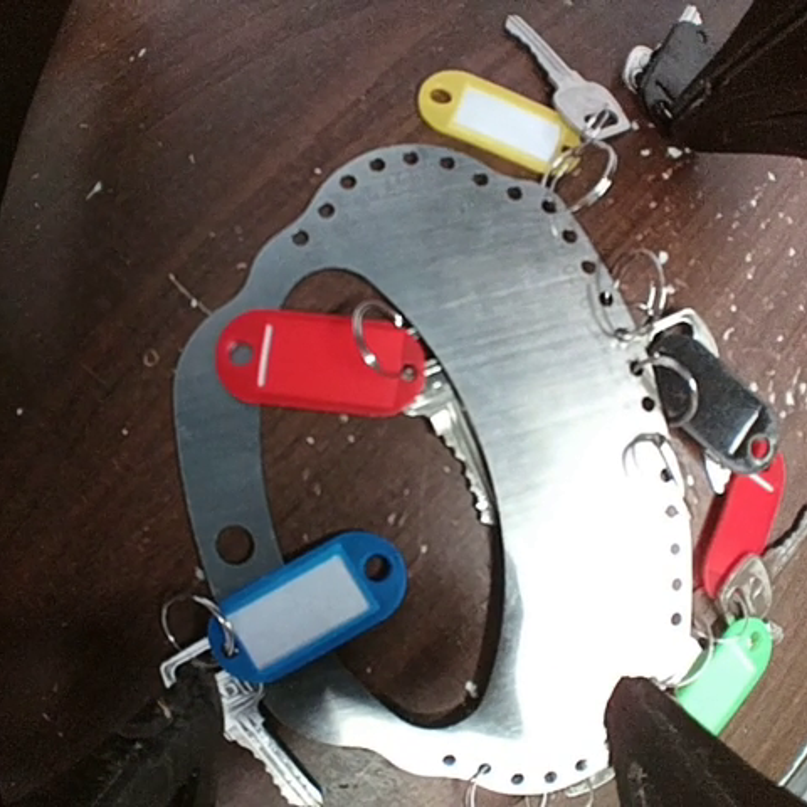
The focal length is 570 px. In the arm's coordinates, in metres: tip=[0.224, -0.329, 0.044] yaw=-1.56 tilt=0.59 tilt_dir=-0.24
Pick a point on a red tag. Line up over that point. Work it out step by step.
Red tag: pixel (290, 360)
Spot straight below the gripper: (392, 658)
Offset right in the picture ≈ -0.024 m
Offset up in the picture ≈ 0.069 m
Picture right, in the arm's axes = (cos(yaw), sin(yaw)) = (cos(-1.56), sin(-1.56)) = (0.011, -1.000)
Picture up, in the arm's axes = (-sin(yaw), cos(yaw)) = (1.000, 0.011)
Move = offset right × picture right + offset up × picture up = -0.024 × (0.011, -1.000) + 0.069 × (1.000, 0.011) = (0.069, 0.025) m
Goal = tip + move = (0.224, -0.329) + (0.069, 0.025) = (0.293, -0.304) m
Distance to move = √(0.069² + 0.025²) = 0.073 m
Lined up before moving (within 0.02 m)? 0.073 ≥ 0.02, so no
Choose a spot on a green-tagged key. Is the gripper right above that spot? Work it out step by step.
Green-tagged key: pixel (727, 671)
Spot straight below the gripper: (392, 658)
Offset right in the picture ≈ 0.095 m
Offset up in the picture ≈ -0.014 m
Picture right, in the arm's axes = (cos(yaw), sin(yaw)) = (cos(-1.56), sin(-1.56)) = (0.011, -1.000)
Picture up, in the arm's axes = (-sin(yaw), cos(yaw)) = (1.000, 0.011)
Move = offset right × picture right + offset up × picture up = 0.095 × (0.011, -1.000) + (-0.014) × (1.000, 0.011) = (-0.013, -0.095) m
Goal = tip + move = (0.224, -0.329) + (-0.013, -0.095) = (0.211, -0.424) m
Distance to move = √((-0.013)² + (-0.095)²) = 0.096 m
Lined up (within 0.02 m)? 0.096 ≥ 0.02, so no
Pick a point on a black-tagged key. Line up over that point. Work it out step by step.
Black-tagged key: pixel (735, 427)
Spot straight below the gripper: (392, 658)
Offset right in the picture ≈ 0.094 m
Offset up in the picture ≈ 0.055 m
Picture right, in the arm's axes = (cos(yaw), sin(yaw)) = (cos(-1.56), sin(-1.56)) = (0.011, -1.000)
Picture up, in the arm's axes = (-sin(yaw), cos(yaw)) = (1.000, 0.011)
Move = offset right × picture right + offset up × picture up = 0.094 × (0.011, -1.000) + 0.055 × (1.000, 0.011) = (0.056, -0.093) m
Goal = tip + move = (0.224, -0.329) + (0.056, -0.093) = (0.280, -0.422) m
Distance to move = √(0.056² + (-0.093)²) = 0.109 m
Lined up before moving (within 0.02 m)? 0.109 ≥ 0.02, so no
